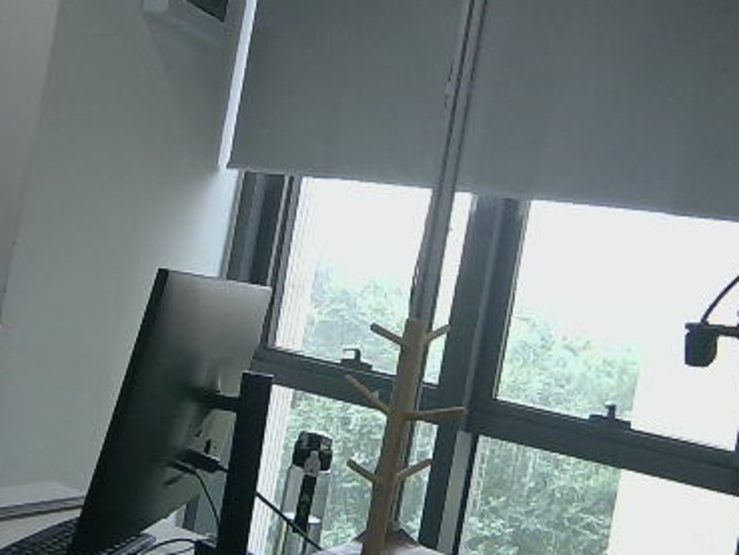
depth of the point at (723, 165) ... 242.9 cm
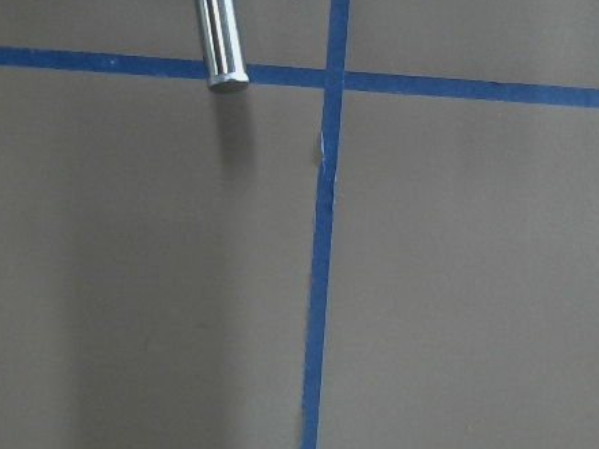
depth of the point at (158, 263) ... 34.7 cm
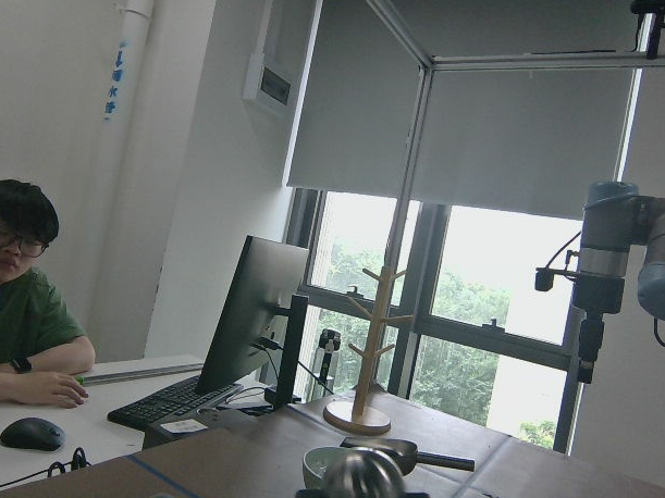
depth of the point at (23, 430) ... 91.0 cm
